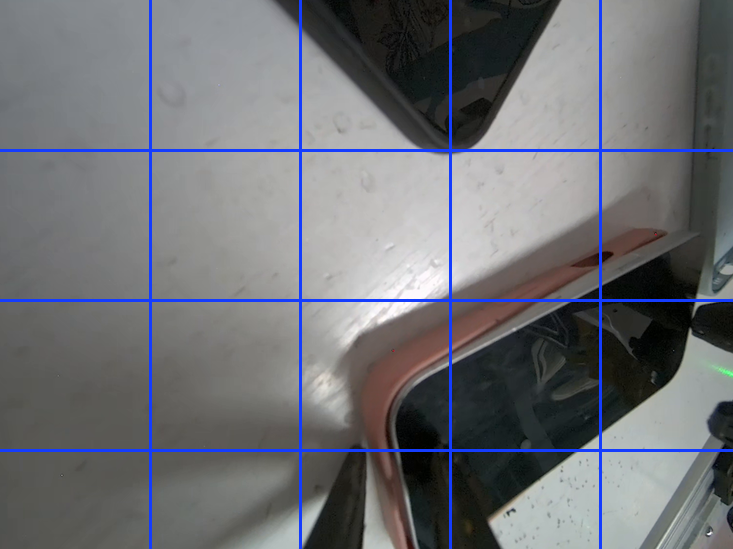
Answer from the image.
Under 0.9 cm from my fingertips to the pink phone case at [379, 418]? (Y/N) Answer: N.
